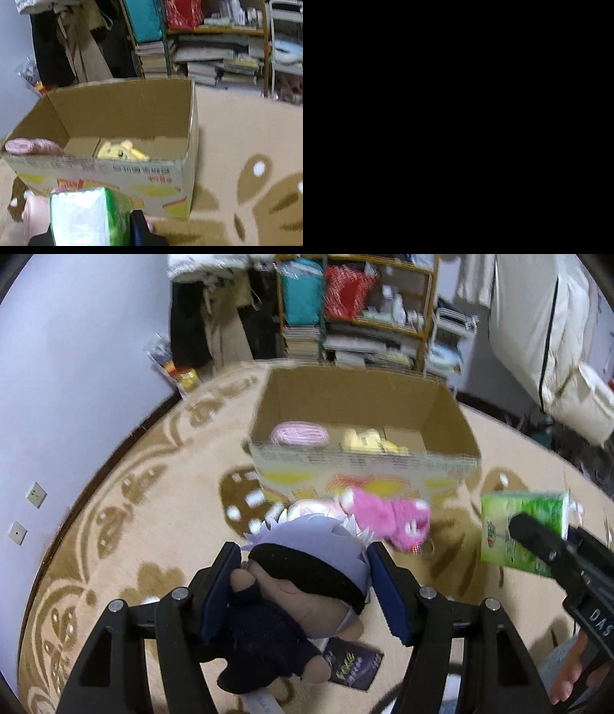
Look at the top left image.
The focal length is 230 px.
the box at (121, 150) z distance from camera:
33 cm.
more remote of the spot at (142, 34) and the spot at (36, 197):
The spot at (142, 34).
the spot at (268, 128) distance from viewpoint:
39 cm.
measured depth of the spot at (59, 216):
8 cm.
measured depth of the spot at (101, 27):
121 cm.
larger camera distance the spot at (18, 119) or the spot at (155, 201):
The spot at (18, 119).
line length the spot at (155, 201) to the box at (121, 150):
10 cm.
